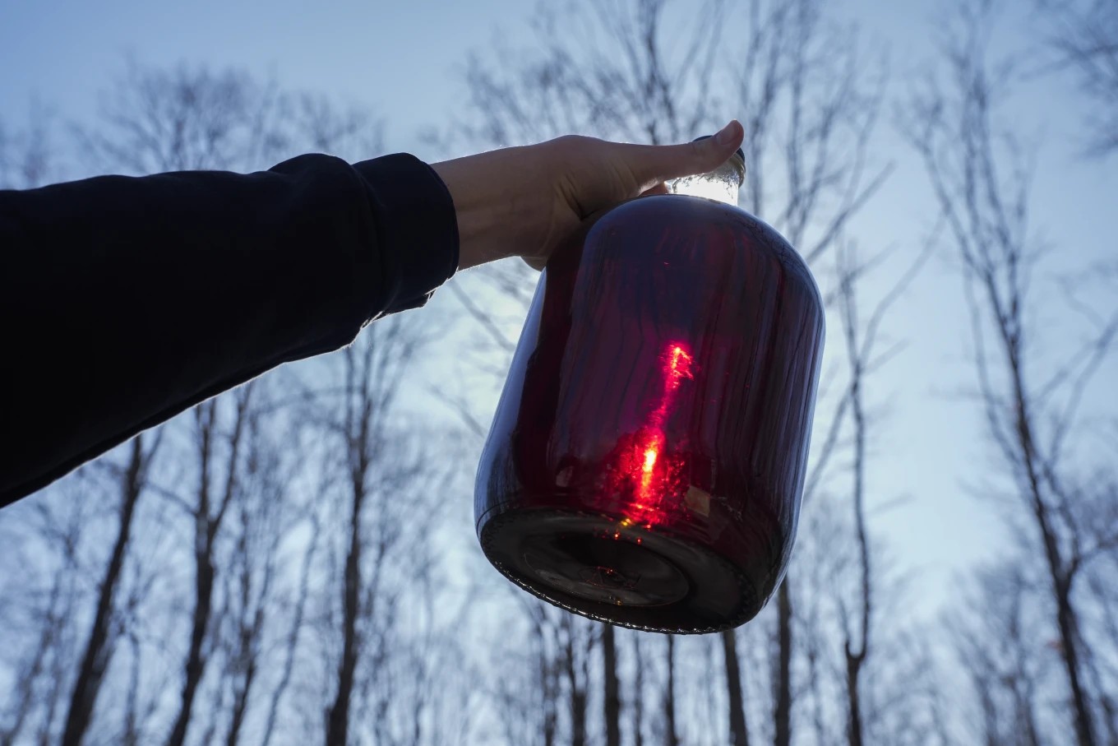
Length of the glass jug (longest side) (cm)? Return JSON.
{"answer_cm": 25.0}
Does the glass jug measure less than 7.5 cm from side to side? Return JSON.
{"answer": false}
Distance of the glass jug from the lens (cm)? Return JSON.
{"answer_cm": 62.6}
